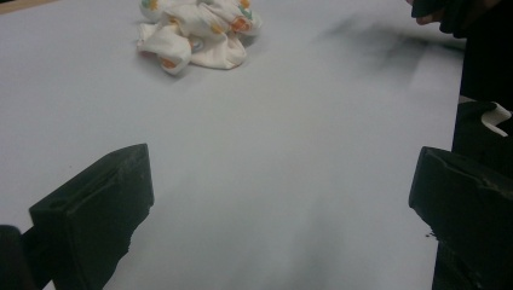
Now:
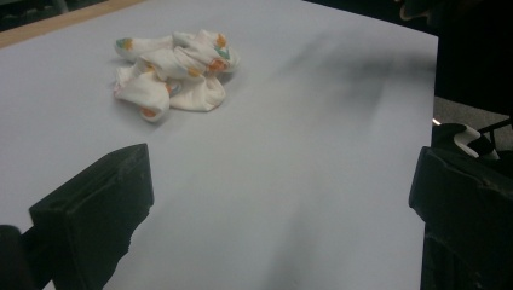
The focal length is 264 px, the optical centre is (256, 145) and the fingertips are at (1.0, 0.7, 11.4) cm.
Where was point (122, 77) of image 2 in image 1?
[146, 33]
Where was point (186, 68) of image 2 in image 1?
[209, 23]
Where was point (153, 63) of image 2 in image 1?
[176, 17]
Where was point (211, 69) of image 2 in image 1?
[233, 28]
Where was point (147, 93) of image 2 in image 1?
[169, 44]
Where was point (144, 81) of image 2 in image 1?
[167, 32]
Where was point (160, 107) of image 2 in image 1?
[182, 57]
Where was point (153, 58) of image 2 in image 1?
[177, 12]
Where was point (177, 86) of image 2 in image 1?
[199, 43]
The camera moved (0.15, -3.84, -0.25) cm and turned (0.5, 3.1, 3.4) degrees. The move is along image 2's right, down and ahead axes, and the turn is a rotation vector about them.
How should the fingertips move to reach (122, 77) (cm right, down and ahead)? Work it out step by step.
Match in image 1: (146, 33)
Lens distortion: small
Corrected for the turn = (146, 33) rotated by (-0.5, -3.1, -3.4) degrees = (123, 40)
Parallax in y = 40 − 77 = -37 px
Pixels from centre = 40 − 145 = -105 px
Depth = (focal length × move down − pixels from centre × move ahead) / parallax = (264 × (-3.84) − (-105) × (-0.25)) / (-37) = (-1013.76 − 26.25) / (-37) = -1040.01 / (-37) = 28.1 cm
Right of the camera ≈ -14.4 cm
Down from the camera ≈ -7.3 cm
Offset = (right, down, depth) − fingertips = (-14.4, -7.3, 28.1) − (1.0, 0.7, 11.4) = (-15.4, -8.0, 16.7) cm
Would the fingertips close on that exact spot? no
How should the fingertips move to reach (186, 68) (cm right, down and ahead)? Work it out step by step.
Match in image 1: (209, 23)
Lens distortion: small
Corrected for the turn = (209, 23) rotated by (-0.5, -3.1, -3.4) degrees = (187, 28)
Parallax in y = 28 − 68 = -40 px
Pixels from centre = 28 − 145 = -117 px
Depth = (focal length × move down − pixels from centre × move ahead) / parallax = (264 × (-3.84) − (-117) × (-0.25)) / (-40) = (-1013.76 − 29.25) / (-40) = -1043.01 / (-40) = 26.1 cm
Right of the camera = (x − centre x) × depth / focal length = (186 − 256) × 26.1 / 264 = -6.9 cm
Down from the camera = (y − centre y) × depth / focal length = (68 − 145) × 26.1 / 264 = -7.6 cm
Offset = (right, down, depth) − fingertips = (-6.9, -7.6, 26.1) − (1.0, 0.7, 11.4) = (-7.9, -8.3, 14.7) cm
Would the fingertips close on that exact spot? no
